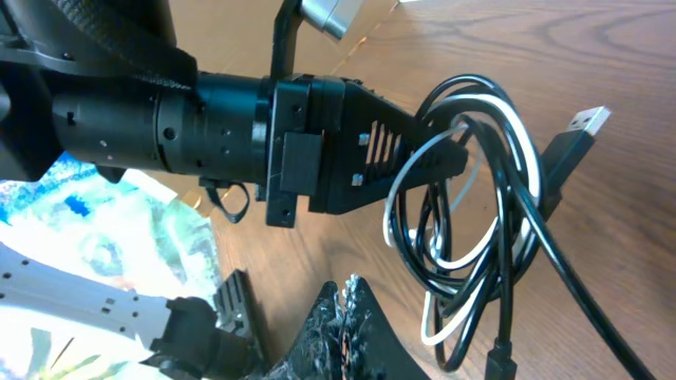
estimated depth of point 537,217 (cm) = 12.2
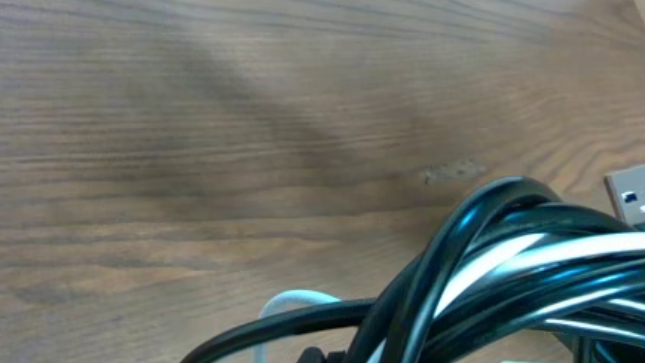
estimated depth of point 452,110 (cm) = 48.3
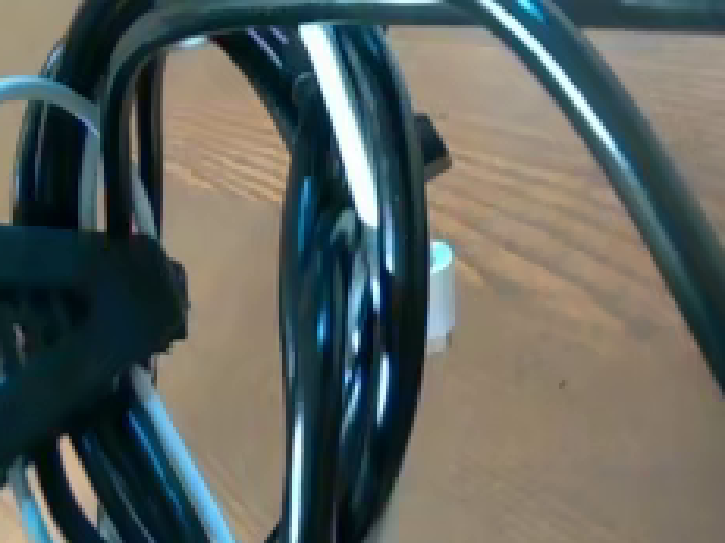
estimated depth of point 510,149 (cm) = 56.2
